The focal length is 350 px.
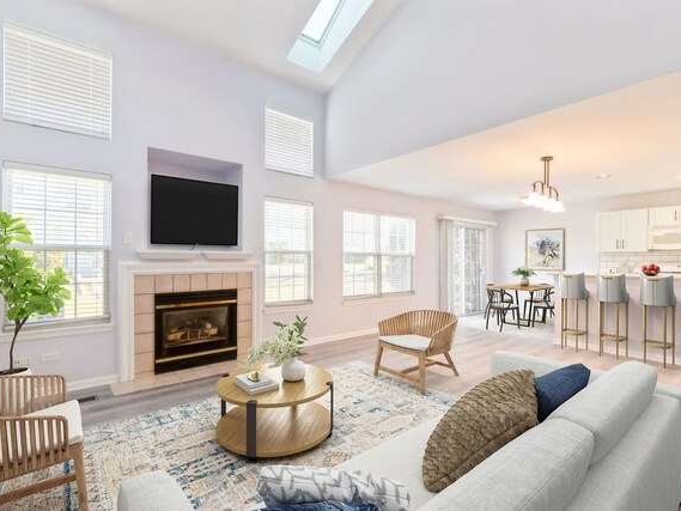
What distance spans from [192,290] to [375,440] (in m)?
2.80

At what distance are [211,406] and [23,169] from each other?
2.86m

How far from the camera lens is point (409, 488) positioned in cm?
132

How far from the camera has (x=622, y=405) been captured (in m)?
1.35

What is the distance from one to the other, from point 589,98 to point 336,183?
140 inches

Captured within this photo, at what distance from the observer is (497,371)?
7.63ft

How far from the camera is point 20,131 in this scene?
3.21m

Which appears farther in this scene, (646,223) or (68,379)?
(646,223)

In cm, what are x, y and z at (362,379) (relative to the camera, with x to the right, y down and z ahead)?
(23, 134, 376)

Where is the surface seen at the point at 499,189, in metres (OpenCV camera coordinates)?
(2.85, -1.18, 6.29)

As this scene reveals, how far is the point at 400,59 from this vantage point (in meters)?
4.39

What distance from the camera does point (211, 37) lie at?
416 centimetres

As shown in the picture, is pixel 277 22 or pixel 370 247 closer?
pixel 277 22

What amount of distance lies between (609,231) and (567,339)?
108 inches

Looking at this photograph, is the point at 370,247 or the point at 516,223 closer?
the point at 370,247

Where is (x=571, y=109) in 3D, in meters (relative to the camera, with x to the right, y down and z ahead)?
(1.99, -1.26, 3.05)

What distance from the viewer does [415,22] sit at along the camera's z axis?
423cm

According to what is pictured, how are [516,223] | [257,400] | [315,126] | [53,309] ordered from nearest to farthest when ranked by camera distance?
1. [257,400]
2. [53,309]
3. [315,126]
4. [516,223]

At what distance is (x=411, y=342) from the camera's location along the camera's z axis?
3651 mm

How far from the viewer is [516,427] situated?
1.24m

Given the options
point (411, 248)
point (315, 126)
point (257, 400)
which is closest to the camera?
point (257, 400)

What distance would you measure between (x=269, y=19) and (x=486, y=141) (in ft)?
9.47

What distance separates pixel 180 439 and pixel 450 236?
253 inches
